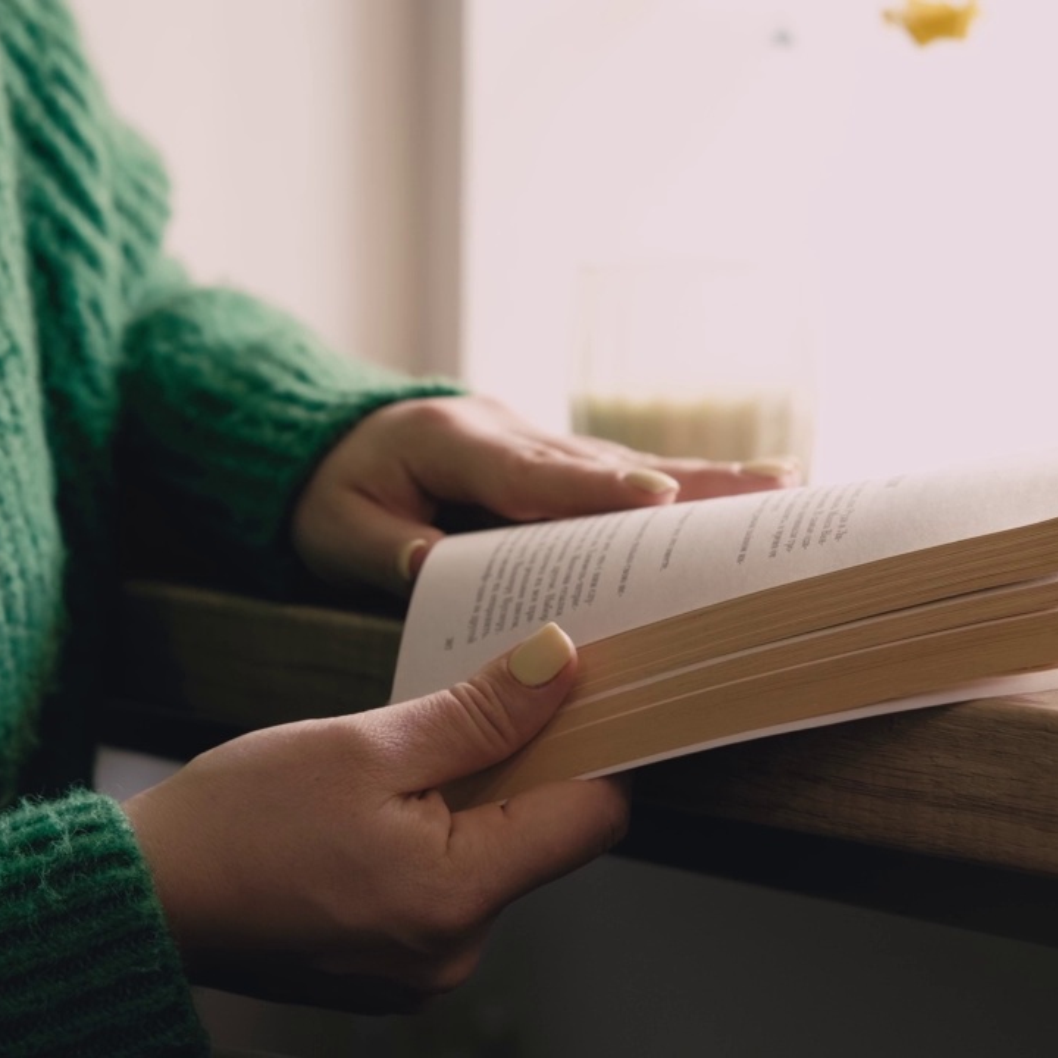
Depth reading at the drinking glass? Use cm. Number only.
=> 73.6
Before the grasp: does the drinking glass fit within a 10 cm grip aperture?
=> Yes
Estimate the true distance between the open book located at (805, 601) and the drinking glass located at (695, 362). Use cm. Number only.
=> 33.6
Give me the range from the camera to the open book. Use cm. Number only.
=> 40.9
